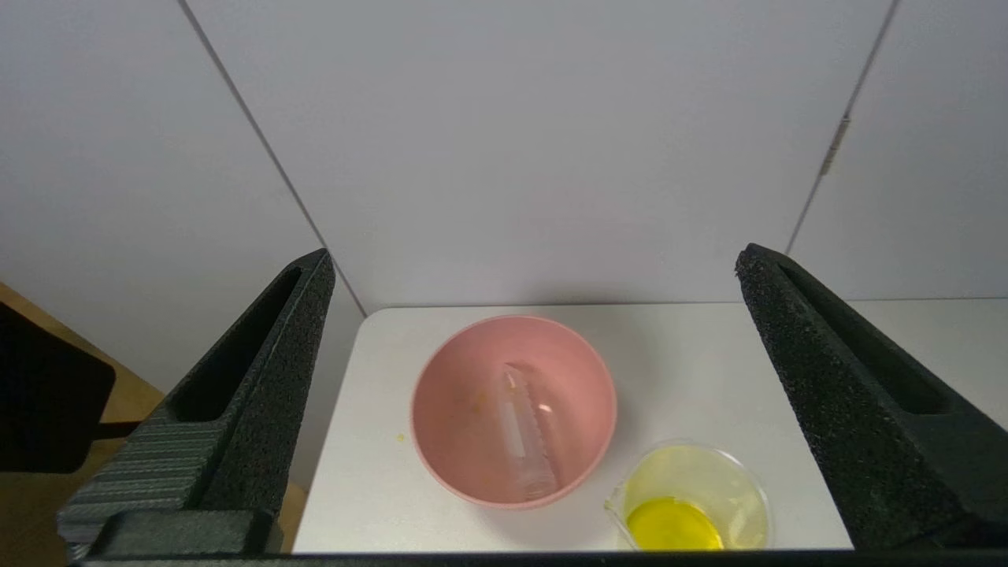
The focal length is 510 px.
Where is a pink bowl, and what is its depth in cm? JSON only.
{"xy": [449, 409], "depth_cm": 41.6}
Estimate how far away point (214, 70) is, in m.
0.33
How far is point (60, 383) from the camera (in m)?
0.90
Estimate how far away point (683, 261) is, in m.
0.44
